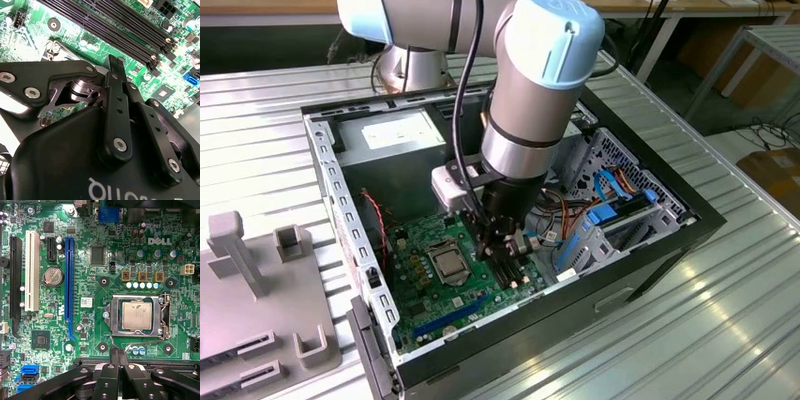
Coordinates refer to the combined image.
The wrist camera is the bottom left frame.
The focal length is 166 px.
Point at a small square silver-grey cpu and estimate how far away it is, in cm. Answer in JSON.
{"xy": [137, 316], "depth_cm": 18.1}
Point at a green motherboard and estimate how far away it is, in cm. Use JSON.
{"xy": [85, 283], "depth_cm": 18.7}
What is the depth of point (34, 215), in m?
0.187
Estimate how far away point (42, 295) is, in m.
0.189
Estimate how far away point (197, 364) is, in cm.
18.0
